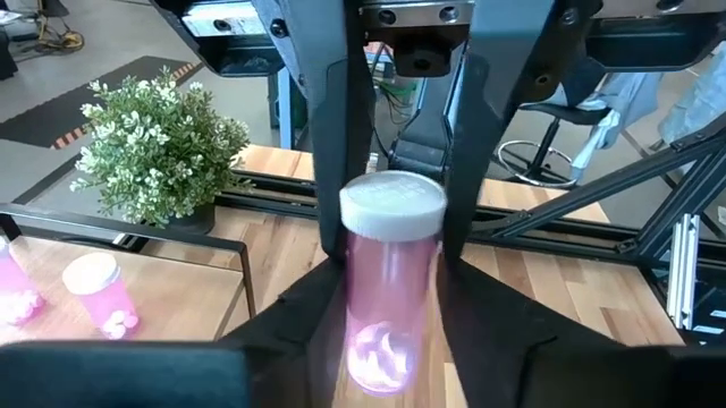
In this image, the depth of the spot at (x=668, y=209) is roughly 50 cm.
The spot at (x=331, y=73) is at a depth of 10 cm.
Checking the spot at (x=301, y=112) against the spot at (x=126, y=129), the farther from the camera turns out to be the spot at (x=301, y=112).
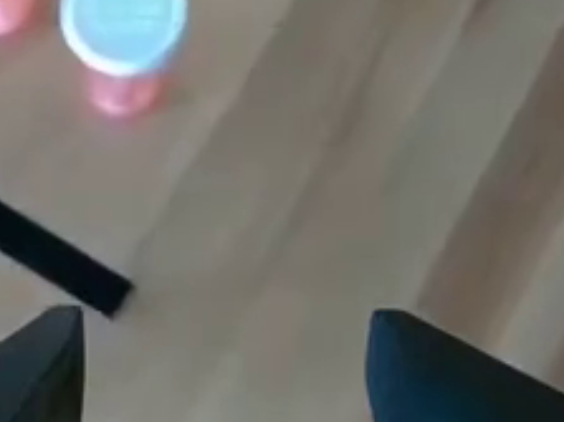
In this image, the depth of the spot at (x=347, y=408) is roughly 38 cm.
The spot at (x=241, y=271) is at a depth of 38 cm.
Checking the spot at (x=180, y=175) against the spot at (x=352, y=344), the farther from the camera turns out to be the spot at (x=352, y=344).
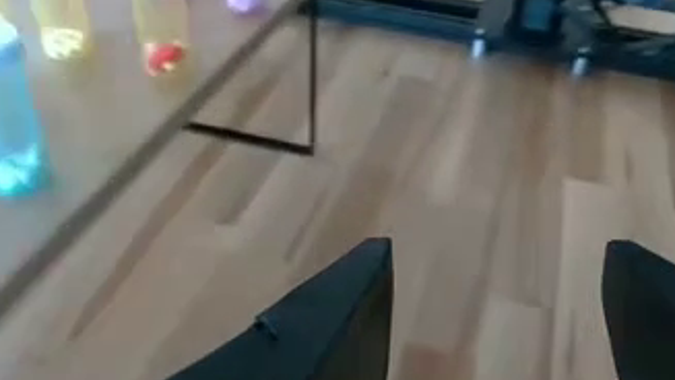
In this image, the depth of the spot at (x=349, y=87) is roughly 62 cm.
The spot at (x=145, y=347) is at a depth of 40 cm.
Checking the spot at (x=283, y=65) against the spot at (x=50, y=362), the farther from the camera turns out to be the spot at (x=283, y=65).
